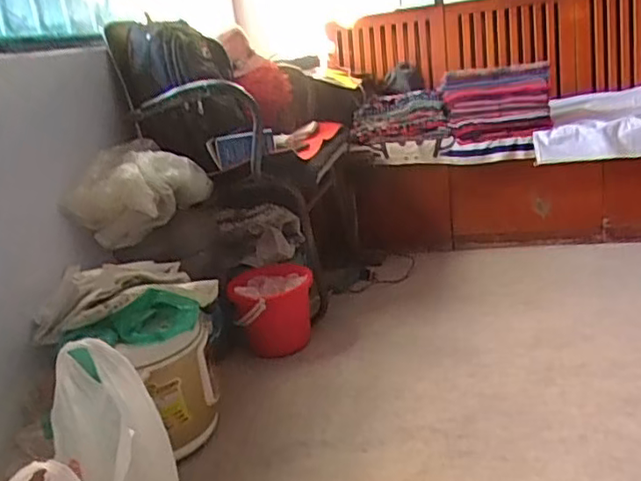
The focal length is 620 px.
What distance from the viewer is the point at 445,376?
1.371m

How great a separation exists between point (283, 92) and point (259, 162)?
0.503 m

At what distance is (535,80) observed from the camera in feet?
6.231

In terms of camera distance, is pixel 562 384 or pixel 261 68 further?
pixel 261 68

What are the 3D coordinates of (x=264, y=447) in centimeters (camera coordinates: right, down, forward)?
(-11.1, 41.1, 122.2)

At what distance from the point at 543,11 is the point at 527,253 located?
2.539 ft

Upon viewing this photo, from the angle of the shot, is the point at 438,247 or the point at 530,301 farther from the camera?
the point at 438,247

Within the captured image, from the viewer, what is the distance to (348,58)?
233.8 centimetres

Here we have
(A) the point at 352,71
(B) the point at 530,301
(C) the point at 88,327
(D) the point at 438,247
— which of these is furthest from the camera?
(A) the point at 352,71

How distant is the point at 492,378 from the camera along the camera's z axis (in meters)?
1.322

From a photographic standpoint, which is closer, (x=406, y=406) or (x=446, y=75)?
(x=406, y=406)

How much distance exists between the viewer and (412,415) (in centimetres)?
126.5

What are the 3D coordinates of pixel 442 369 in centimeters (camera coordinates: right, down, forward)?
(27.5, 29.3, 139.3)

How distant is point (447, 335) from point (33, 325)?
94.0cm

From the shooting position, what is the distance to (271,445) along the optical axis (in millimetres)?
1223

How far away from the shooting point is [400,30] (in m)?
2.304

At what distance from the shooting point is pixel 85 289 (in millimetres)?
1159

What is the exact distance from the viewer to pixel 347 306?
173.7 centimetres

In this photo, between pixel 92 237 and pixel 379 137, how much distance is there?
0.990 meters

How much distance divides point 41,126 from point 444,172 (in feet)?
3.939

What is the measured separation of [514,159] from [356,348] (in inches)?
33.25

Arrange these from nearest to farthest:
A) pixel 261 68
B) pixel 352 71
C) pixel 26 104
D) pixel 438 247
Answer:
pixel 26 104 → pixel 261 68 → pixel 438 247 → pixel 352 71

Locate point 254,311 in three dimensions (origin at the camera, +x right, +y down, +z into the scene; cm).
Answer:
(-16.1, 17.2, 149.3)
